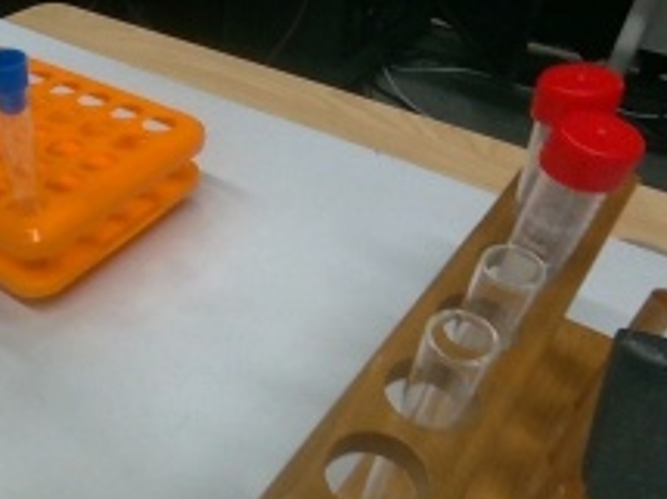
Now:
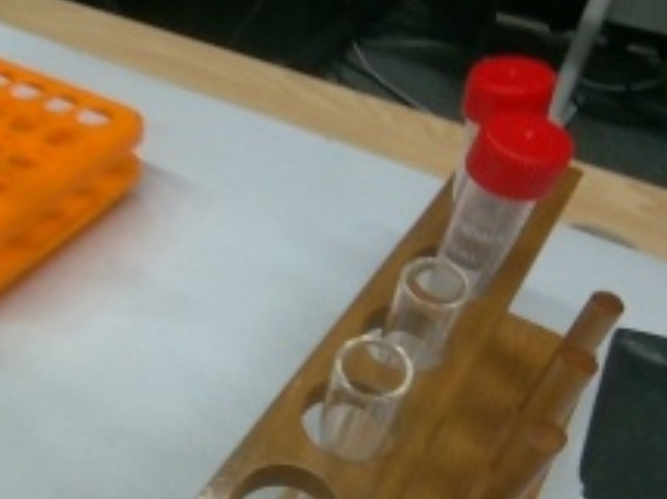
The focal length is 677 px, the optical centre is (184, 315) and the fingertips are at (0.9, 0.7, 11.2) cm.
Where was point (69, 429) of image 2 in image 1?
[136, 416]
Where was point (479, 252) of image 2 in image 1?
[546, 245]
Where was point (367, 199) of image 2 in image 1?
[416, 210]
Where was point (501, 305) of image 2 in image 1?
[564, 300]
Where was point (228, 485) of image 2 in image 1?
[320, 446]
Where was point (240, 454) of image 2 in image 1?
[328, 420]
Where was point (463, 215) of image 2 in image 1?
[533, 208]
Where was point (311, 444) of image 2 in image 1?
[395, 413]
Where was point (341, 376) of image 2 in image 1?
[430, 345]
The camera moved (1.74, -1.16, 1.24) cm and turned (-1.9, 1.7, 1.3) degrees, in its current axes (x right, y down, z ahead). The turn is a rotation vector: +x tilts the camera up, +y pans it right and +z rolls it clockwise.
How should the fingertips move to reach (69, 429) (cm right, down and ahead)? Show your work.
In image 1: (136, 416)
Lens distortion: small
Without the rotation = (136, 416) rotated by (1.9, -1.7, -1.3) degrees = (118, 395)
Shift in x = 118 - 69 = 49 px
Pixels from centre = 118 - 184 = -66 px
Depth = (focal length * move right - pixels from centre * move ahead) / shift = (677 * 1.74 - (-66) * 1.24) / 49 = (1177.98 - (-81.84)) / 49 = 1259.82 / 49 = 25.7 cm
Right of the camera = (x - centre x) * depth / focal length = (69 - 184) * 25.7 / 677 = -4.4 cm
Down from the camera = (y - centre y) * depth / focal length = (429 - 315) * 25.7 / 677 = 4.3 cm
Offset = (right, down, depth) - fingertips = (-4.4, 4.3, 25.7) - (0.9, 0.7, 11.2) = (-5.3, 3.6, 14.5) cm
Between the fingers? no
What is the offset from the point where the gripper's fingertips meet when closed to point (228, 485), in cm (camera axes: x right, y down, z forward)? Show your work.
In image 1: (320, 446)
Lens distortion: small
Without the rotation = (320, 446) rotated by (1.9, -1.7, -1.3) degrees = (301, 419)
Shift in x = 301 - 228 = 73 px
Pixels from centre = 301 - 184 = 117 px
Depth = (focal length * move right - pixels from centre * move ahead) / shift = (677 * 1.74 - 117 * 1.24) / 73 = (1177.98 - 145.08) / 73 = 1032.9 / 73 = 14.1 cm
Right of the camera = (x - centre x) * depth / focal length = (228 - 184) * 14.1 / 677 = 0.9 cm
Down from the camera = (y - centre y) * depth / focal length = (485 - 315) * 14.1 / 677 = 3.5 cm
Offset = (right, down, depth) - fingertips = (0.9, 3.5, 14.1) - (0.9, 0.7, 11.2) = (0.0, 2.8, 2.9) cm
Between the fingers? no
